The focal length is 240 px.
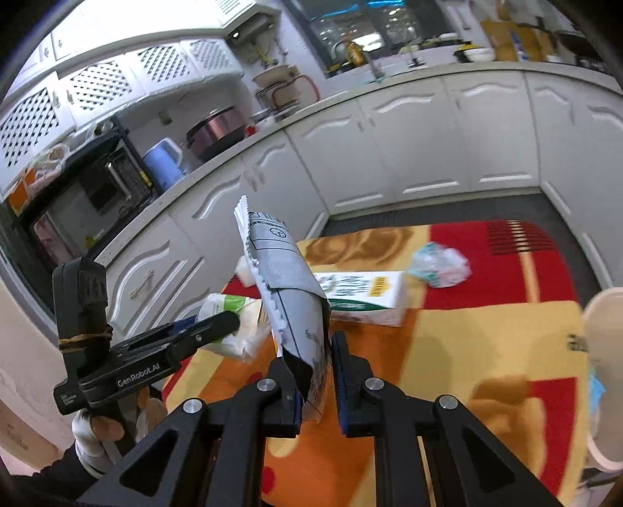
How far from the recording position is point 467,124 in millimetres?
806

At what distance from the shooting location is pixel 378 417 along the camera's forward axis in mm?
67

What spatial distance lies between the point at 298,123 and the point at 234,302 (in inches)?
50.44

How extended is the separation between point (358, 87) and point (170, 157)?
3.083 ft

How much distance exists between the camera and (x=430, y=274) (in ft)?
0.788

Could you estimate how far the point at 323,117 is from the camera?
106.6 cm

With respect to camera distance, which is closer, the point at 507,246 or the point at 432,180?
the point at 507,246

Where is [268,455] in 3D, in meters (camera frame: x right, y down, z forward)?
(-0.044, 0.173, 0.184)

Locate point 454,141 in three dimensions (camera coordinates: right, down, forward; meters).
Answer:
(0.701, -0.671, 0.900)

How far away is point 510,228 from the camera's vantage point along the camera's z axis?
0.780ft

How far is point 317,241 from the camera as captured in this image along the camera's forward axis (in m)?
0.440

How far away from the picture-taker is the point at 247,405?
68 millimetres

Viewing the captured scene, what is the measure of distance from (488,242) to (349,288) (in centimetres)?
19.2

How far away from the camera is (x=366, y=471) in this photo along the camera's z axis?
14.2 centimetres

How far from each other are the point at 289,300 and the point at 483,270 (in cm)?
24.1

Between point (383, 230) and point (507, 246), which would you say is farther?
point (383, 230)

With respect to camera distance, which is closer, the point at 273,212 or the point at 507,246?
the point at 507,246

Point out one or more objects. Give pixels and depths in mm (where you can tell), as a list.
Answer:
- crumpled clear wrapper (440, 265)
- empty snack bag (288, 296): 91 mm
